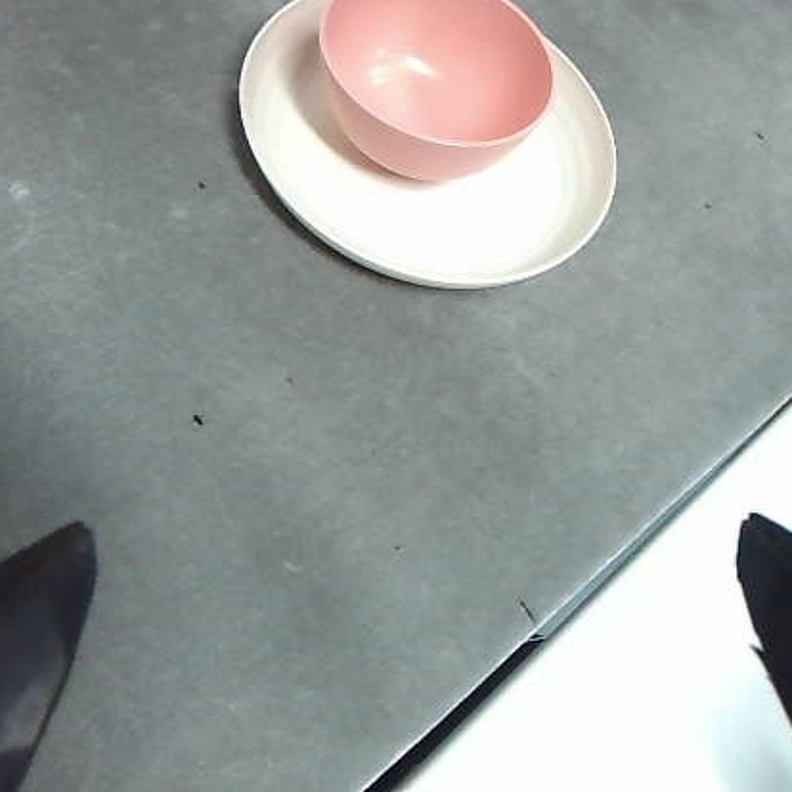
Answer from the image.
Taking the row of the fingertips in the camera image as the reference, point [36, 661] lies below it.
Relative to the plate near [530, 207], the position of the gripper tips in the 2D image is lower.
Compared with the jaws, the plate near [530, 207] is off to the right.
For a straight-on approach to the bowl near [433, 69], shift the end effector 6 mm to the right and 39 mm up.
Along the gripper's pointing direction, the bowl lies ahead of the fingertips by 400 mm.
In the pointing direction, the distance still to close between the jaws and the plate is 351 mm.
